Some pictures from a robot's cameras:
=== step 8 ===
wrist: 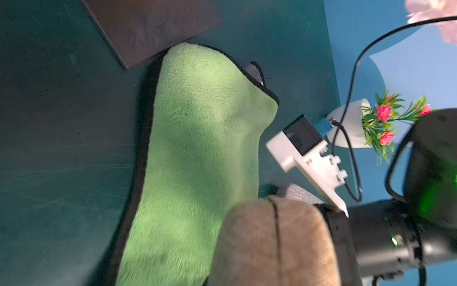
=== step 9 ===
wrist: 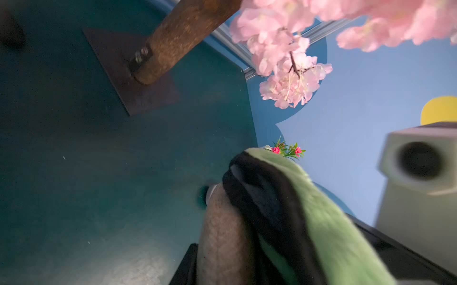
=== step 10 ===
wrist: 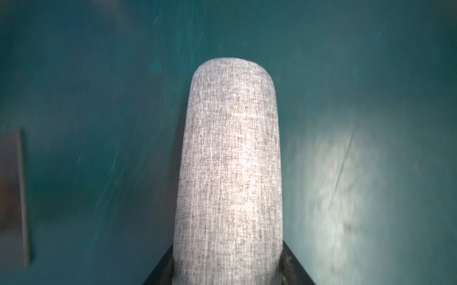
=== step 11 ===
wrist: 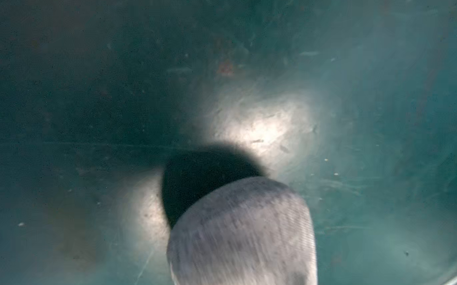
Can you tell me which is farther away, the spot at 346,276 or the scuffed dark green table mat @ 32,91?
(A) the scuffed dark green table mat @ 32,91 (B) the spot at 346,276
(B) the spot at 346,276

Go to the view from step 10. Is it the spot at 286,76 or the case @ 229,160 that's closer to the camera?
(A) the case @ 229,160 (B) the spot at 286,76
(A) the case @ 229,160

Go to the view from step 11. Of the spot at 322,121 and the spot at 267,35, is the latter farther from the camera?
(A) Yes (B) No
(B) No

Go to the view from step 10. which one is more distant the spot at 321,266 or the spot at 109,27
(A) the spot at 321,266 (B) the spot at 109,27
(B) the spot at 109,27

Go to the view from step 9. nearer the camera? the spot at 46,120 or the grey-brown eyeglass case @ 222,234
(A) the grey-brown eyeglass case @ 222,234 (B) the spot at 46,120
(A) the grey-brown eyeglass case @ 222,234

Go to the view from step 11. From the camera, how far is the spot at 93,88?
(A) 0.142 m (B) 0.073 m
(B) 0.073 m

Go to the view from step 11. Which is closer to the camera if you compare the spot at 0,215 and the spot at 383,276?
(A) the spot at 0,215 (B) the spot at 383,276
(A) the spot at 0,215

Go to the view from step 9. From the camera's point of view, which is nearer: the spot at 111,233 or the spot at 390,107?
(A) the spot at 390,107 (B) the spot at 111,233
(B) the spot at 111,233

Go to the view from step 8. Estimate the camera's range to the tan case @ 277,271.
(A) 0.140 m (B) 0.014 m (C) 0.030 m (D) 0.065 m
(D) 0.065 m

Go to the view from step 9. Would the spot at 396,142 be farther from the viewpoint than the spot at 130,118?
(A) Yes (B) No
(B) No

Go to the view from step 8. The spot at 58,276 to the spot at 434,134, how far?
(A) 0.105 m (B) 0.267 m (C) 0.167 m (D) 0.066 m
(B) 0.267 m

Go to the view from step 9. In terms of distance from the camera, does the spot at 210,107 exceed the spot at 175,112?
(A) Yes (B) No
(A) Yes

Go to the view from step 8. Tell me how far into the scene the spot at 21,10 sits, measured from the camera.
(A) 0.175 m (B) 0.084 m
(A) 0.175 m

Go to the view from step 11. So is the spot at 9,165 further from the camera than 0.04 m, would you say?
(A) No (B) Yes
(B) Yes

